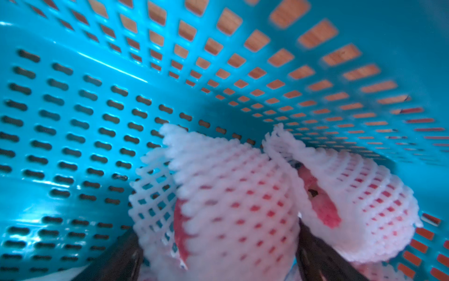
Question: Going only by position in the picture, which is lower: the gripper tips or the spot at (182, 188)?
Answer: the gripper tips

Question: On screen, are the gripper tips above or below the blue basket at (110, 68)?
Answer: below

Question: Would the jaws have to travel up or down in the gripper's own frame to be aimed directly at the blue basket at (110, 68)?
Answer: up

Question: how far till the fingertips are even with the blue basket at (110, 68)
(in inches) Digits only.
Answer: 1.7

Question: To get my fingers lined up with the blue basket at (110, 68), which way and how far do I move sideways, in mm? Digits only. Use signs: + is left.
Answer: 70

